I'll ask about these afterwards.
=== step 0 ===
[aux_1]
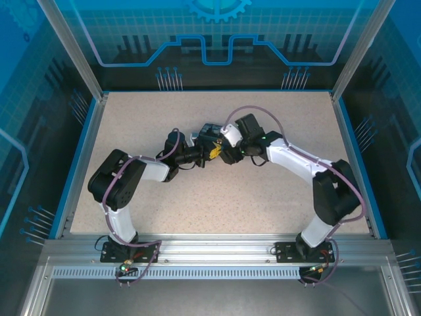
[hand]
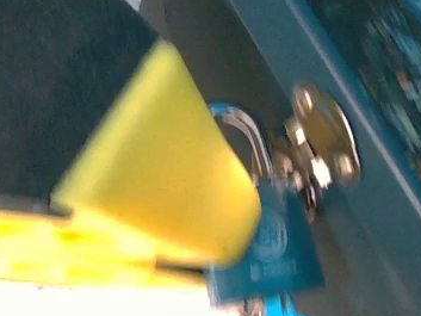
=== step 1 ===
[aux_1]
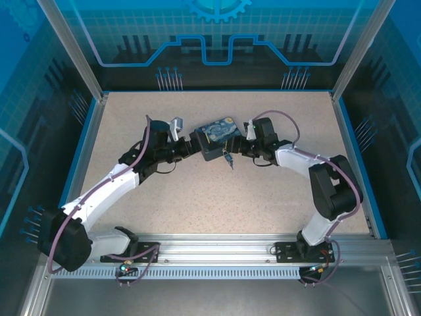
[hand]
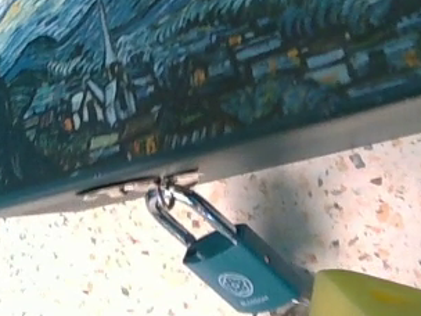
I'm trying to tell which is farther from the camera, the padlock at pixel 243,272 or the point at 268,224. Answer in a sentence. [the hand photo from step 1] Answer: That would be the point at 268,224.
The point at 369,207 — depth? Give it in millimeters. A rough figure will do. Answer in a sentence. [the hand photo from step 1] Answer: I'd estimate 165 mm.
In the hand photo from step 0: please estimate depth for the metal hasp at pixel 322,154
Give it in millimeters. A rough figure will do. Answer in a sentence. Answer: Its depth is about 93 mm.
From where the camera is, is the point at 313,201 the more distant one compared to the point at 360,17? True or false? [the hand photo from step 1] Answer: true
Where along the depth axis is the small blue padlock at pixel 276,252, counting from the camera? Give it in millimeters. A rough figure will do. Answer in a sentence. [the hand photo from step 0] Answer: I'd say 91 mm.
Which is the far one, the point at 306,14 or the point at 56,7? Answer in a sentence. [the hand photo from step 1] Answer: That's the point at 56,7.
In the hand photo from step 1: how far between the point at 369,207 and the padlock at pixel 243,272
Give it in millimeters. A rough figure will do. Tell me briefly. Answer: Roughly 41 mm.
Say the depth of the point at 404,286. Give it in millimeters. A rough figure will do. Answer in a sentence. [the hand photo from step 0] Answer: I'd estimate 84 mm.
